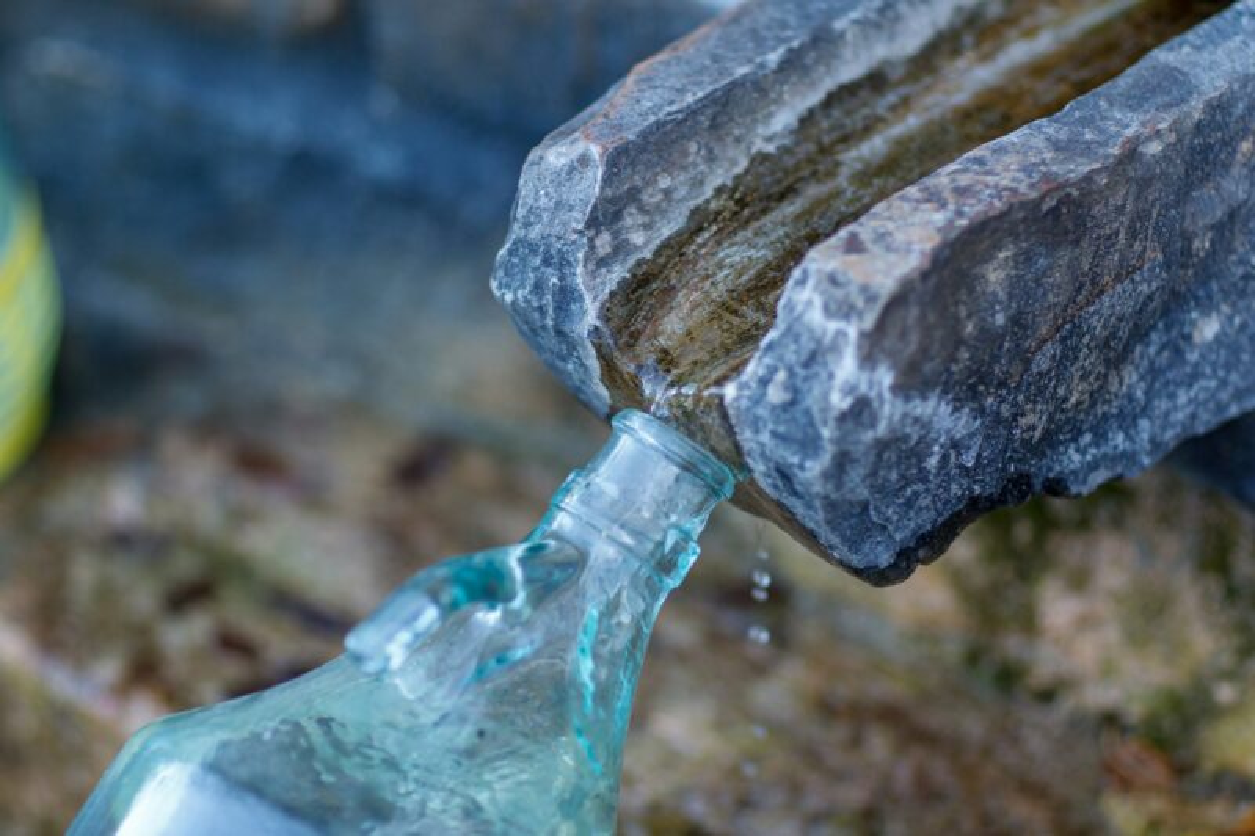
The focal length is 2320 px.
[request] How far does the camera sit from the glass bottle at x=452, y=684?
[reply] Its depth is about 56.8 cm.
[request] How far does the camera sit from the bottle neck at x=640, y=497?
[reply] Its depth is about 56.8 cm.
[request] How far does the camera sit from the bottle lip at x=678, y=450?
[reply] Its depth is about 56.8 cm.
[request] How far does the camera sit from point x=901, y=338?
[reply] Its depth is about 53.1 cm.
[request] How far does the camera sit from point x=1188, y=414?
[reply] Its depth is about 65.1 cm.
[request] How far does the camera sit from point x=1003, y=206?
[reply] Its depth is about 55.1 cm.
